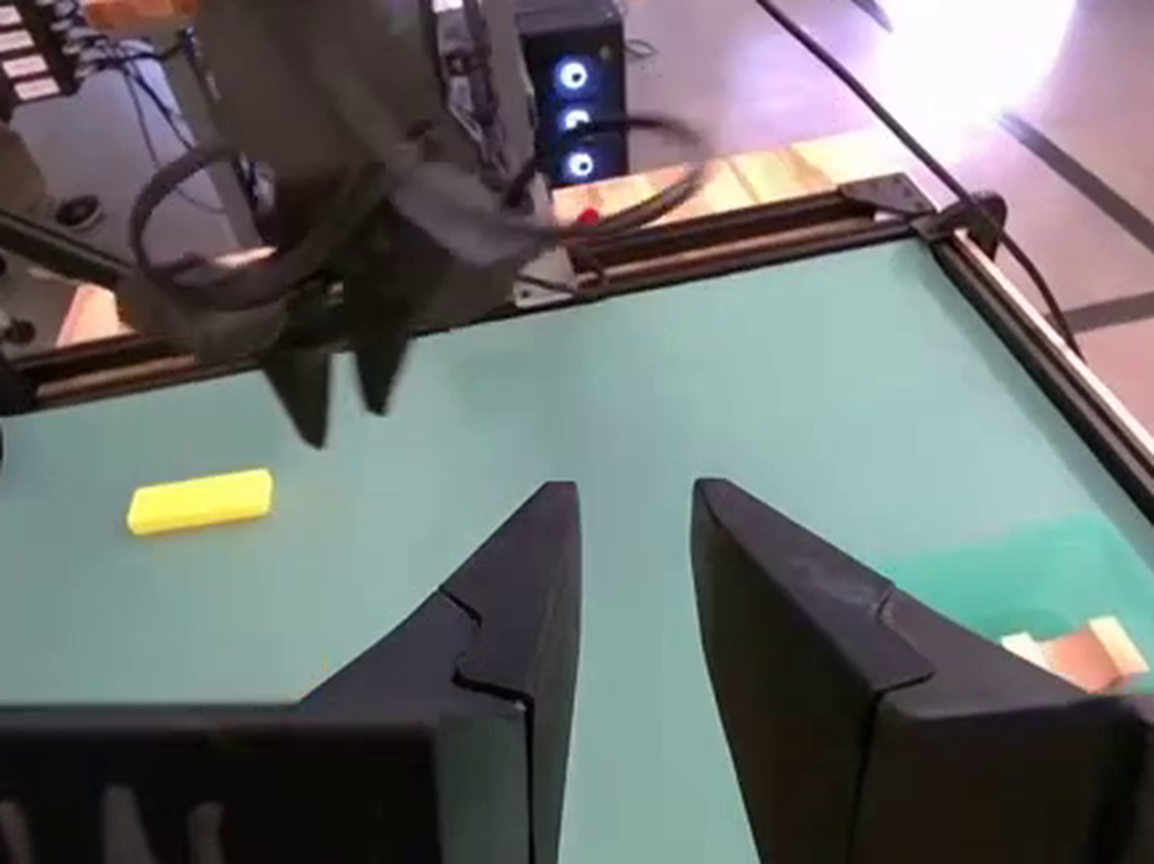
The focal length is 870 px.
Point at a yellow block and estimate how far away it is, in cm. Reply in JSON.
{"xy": [214, 501], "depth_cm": 57.5}
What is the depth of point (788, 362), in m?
0.623
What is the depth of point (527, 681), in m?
0.061
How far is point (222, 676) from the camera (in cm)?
49.4
